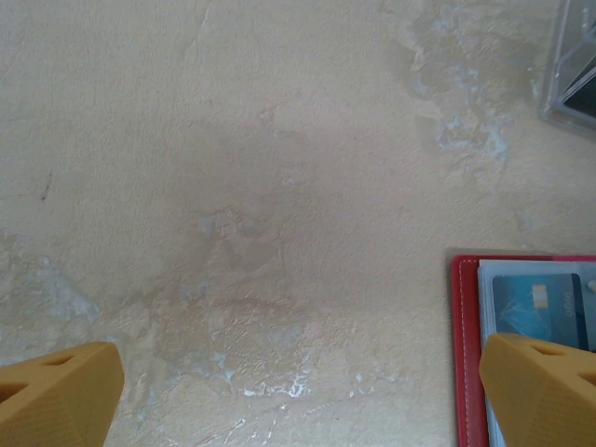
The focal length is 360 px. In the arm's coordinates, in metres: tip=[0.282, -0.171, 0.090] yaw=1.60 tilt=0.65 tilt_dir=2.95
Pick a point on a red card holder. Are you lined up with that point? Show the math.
Red card holder: at (472, 427)
Going straight down, the gripper lands at: (270, 324)
Gap right in the image: about 0.096 m
Gap up in the image: about -0.048 m
Image right, in the arm's axes = (cos(yaw), sin(yaw)) = (cos(1.60), sin(1.60)) = (-0.029, 1.000)
Image up, in the arm's axes = (-sin(yaw), cos(yaw)) = (-1.000, -0.029)
Move = gap right * image right + gap up * image up = 0.096 * (-0.029, 1.000) + (-0.048) * (-1.000, -0.029) = (0.045, 0.097) m
Target = tip + move = (0.282, -0.171) + (0.045, 0.097) = (0.327, -0.074) m
Length of the move = sqrt(0.045^2 + 0.097^2) = 0.107 m
Lined up (within 0.02 m)? 0.107 >= 0.02, so no
